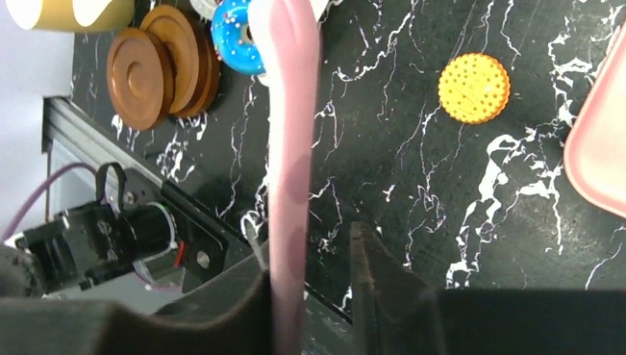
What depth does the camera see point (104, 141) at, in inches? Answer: 23.7 inches.
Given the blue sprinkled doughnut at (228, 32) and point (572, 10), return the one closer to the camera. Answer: Point (572, 10).
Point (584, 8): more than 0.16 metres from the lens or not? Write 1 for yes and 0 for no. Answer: 1
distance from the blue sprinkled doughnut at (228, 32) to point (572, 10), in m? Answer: 0.252 metres.
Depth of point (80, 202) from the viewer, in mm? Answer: 683 millimetres.
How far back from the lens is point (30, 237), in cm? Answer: 41.1 centimetres.
